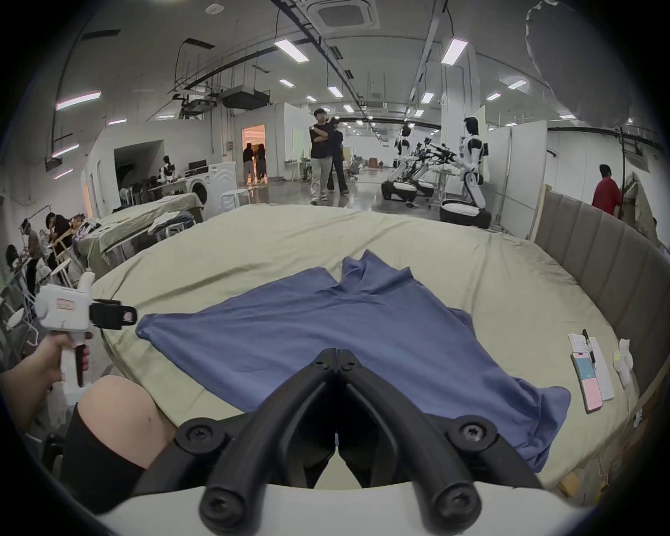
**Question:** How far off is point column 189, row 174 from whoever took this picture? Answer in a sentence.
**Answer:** The distance from the camera to point column 189, row 174 is 2.200 metres.

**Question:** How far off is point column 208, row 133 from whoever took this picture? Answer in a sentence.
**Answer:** The distance from the camera to point column 208, row 133 is 5.574 metres.

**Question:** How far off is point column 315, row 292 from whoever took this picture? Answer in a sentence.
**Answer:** The distance from the camera to point column 315, row 292 is 0.421 metres.

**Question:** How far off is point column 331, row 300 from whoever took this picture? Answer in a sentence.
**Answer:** The distance from the camera to point column 331, row 300 is 0.399 metres.

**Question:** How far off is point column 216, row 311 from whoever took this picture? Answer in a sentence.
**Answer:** The distance from the camera to point column 216, row 311 is 0.357 metres.

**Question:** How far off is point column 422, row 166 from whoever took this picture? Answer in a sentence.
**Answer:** The distance from the camera to point column 422, row 166 is 4.340 metres.

